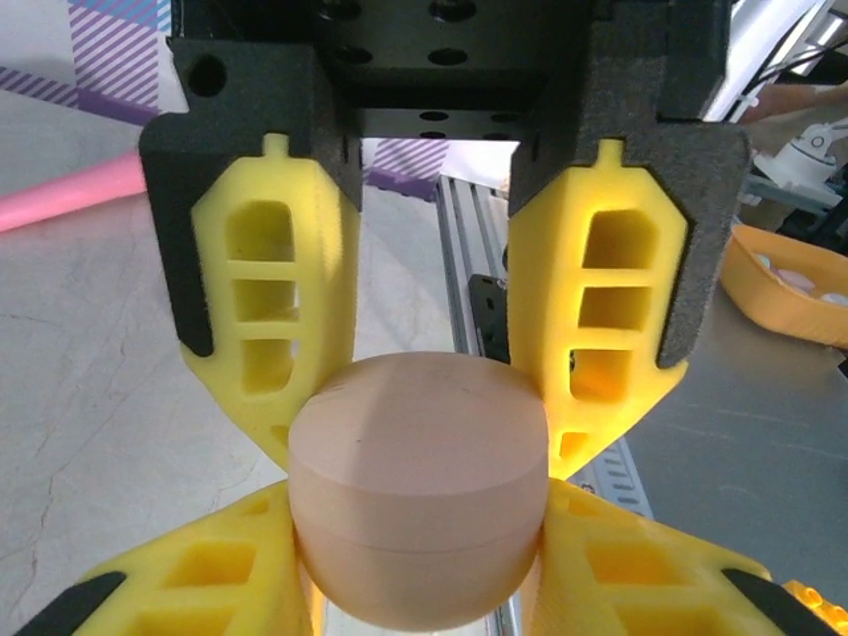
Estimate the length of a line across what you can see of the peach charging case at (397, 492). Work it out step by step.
Actual span ≈ 3.6 cm
Edges: (289, 492), (547, 492)
Apparent span = 547 - 289 = 258 px
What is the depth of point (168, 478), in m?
0.29
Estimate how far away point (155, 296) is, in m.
0.39
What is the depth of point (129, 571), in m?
0.06
